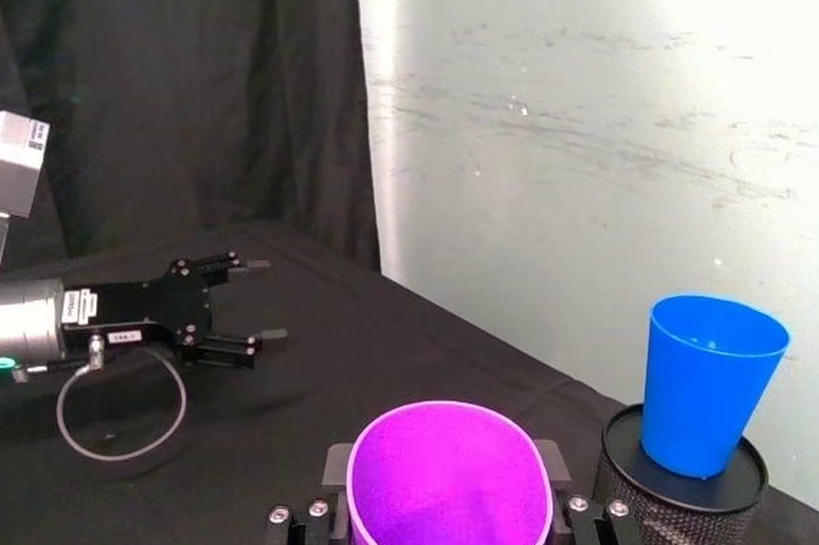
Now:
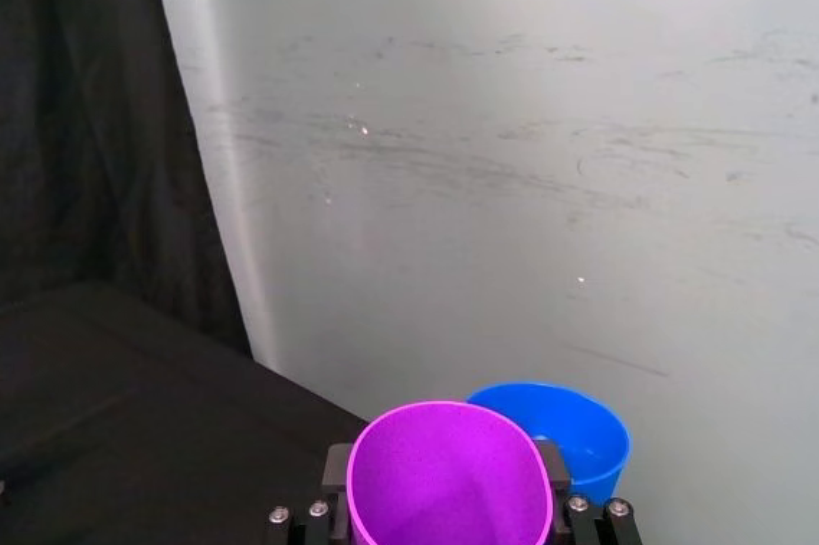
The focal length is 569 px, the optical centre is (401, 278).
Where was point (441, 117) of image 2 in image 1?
[601, 103]
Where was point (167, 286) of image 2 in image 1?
[322, 236]
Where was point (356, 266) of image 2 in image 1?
[494, 234]
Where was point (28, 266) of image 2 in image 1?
[223, 202]
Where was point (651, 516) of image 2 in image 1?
hidden
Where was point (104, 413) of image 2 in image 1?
[303, 317]
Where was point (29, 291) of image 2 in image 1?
[221, 222]
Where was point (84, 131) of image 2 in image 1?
[279, 92]
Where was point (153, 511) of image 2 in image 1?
[356, 387]
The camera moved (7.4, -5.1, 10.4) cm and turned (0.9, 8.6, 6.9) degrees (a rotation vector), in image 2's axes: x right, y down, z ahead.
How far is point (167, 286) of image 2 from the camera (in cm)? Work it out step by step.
Same point in image 1: (322, 236)
Lens distortion: small
With the camera's turn undone = (322, 236) rotated by (-0.9, -8.6, -6.9) degrees = (229, 259)
Parallax in x = 229 - 167 = 62 px
Pixels from centre = 229 - 401 = -172 px
Depth = (focal length * move right - pixels from centre * move ahead) / parallax = (569 * 7.4 - (-172) * 10.4) / 62 = (4210.6 - (-1788.8)) / 62 = 5999.4 / 62 = 96.8 cm
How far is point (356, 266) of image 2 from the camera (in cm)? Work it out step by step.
Same point in image 1: (494, 234)
Lens distortion: small
With the camera's turn undone = (494, 234) rotated by (-0.9, -8.6, -6.9) degrees = (403, 238)
Parallax in x = 403 - 356 = 47 px
Pixels from centre = 403 - 401 = 2 px
Depth = (focal length * move right - pixels from centre * move ahead) / parallax = (569 * 7.4 - 2 * 10.4) / 47 = (4210.6 - 20.8) / 47 = 4189.8 / 47 = 89.1 cm
